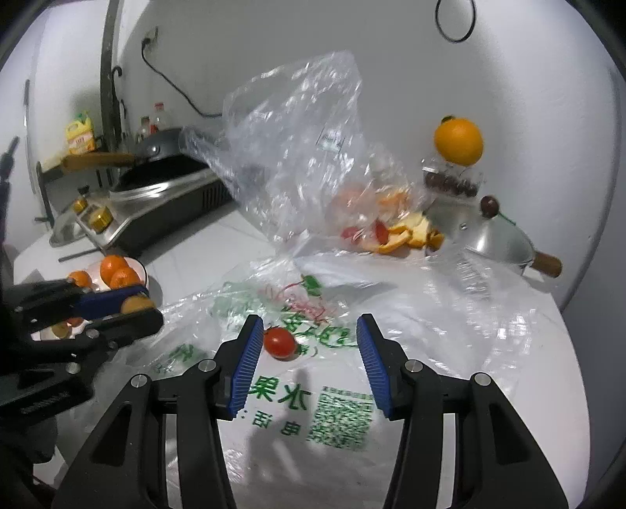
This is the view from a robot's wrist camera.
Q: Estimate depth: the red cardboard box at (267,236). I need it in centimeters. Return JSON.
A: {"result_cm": null}
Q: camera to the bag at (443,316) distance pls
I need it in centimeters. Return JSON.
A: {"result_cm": 14.6}
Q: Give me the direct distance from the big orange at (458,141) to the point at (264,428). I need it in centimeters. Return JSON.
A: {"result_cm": 46.6}
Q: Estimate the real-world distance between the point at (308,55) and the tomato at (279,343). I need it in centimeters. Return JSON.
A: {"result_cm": 60.8}
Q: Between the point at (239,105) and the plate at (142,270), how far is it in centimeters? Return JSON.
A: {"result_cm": 23.4}
